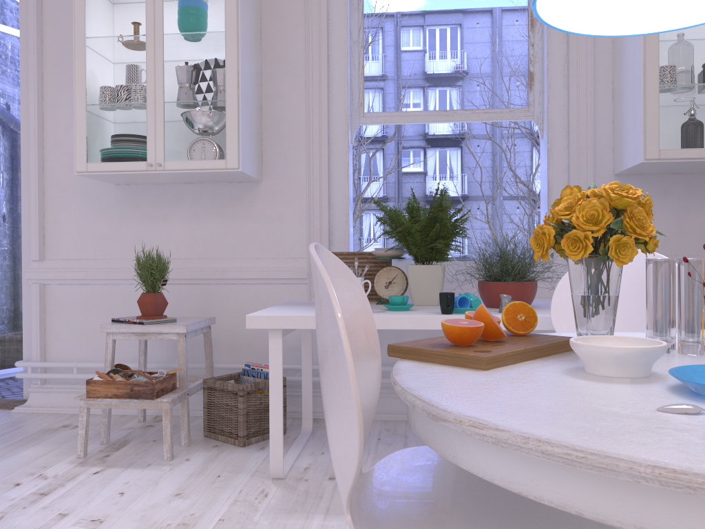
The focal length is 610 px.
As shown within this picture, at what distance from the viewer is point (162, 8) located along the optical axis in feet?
9.44

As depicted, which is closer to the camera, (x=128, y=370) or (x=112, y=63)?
(x=128, y=370)

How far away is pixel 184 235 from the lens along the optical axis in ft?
10.8

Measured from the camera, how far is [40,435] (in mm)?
2869

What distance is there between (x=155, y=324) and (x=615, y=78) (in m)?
2.50

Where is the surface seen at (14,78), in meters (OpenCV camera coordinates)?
(-2.36, -1.30, 4.26)

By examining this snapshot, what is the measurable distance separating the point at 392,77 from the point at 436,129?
10.6 ft

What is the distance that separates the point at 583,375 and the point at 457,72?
2601 mm

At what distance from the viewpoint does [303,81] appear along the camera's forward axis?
10.5 ft

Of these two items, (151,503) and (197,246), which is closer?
(151,503)

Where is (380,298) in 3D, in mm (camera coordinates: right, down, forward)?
(131, 160, 2874)

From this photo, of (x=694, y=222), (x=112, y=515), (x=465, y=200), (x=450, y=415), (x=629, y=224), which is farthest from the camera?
(x=465, y=200)

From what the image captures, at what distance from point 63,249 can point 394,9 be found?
2.23m

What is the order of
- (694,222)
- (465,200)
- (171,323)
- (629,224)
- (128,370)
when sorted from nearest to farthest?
(629,224) → (128,370) → (171,323) → (694,222) → (465,200)

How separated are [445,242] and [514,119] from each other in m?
1.10

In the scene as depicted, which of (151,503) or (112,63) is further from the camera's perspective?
(112,63)

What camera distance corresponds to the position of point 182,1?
2.87 m

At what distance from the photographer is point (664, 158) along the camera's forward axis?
265 centimetres

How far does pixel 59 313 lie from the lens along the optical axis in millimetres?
3360

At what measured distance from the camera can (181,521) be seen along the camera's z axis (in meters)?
1.92

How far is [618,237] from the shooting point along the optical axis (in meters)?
1.13

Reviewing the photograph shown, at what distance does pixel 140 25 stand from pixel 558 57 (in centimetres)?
207

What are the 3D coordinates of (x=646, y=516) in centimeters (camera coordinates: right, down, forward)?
(28, 24, 58)
